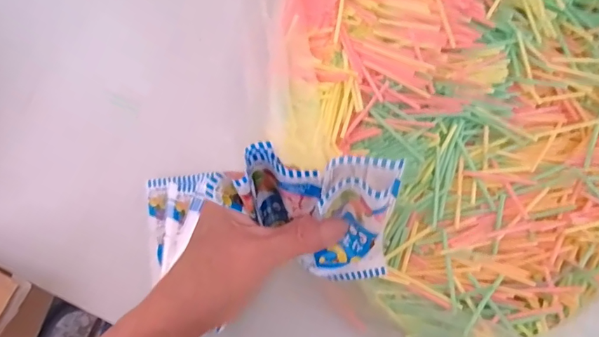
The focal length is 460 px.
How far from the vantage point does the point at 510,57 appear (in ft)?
1.335

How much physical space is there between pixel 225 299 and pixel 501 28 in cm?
32.8

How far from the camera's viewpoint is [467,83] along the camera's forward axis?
391mm

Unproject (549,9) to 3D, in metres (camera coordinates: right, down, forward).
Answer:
(0.221, -0.141, 0.406)

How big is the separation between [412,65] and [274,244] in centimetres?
21.2

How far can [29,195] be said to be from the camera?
0.483 metres

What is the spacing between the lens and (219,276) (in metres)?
0.267

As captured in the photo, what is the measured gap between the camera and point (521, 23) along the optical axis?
410 millimetres

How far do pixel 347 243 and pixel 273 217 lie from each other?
0.175 feet

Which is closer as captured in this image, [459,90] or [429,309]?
[429,309]

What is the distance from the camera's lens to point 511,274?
371mm

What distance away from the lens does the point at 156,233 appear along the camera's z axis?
1.360 ft

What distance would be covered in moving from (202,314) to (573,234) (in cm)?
29.7

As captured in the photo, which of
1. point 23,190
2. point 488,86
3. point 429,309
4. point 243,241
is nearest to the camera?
point 243,241

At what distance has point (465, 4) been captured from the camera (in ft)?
1.276

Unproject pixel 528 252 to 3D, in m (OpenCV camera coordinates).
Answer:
(0.191, 0.070, 0.382)

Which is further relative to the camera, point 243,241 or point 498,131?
point 498,131

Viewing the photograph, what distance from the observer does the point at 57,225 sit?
51.0cm

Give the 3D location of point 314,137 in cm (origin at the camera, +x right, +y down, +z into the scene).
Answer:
(1.3, -2.6, 38.7)

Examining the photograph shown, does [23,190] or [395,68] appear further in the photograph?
[23,190]

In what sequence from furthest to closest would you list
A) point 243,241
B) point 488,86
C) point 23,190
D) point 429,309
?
point 23,190, point 488,86, point 429,309, point 243,241

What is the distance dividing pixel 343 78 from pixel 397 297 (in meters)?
0.186

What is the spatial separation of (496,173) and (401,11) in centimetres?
16.3
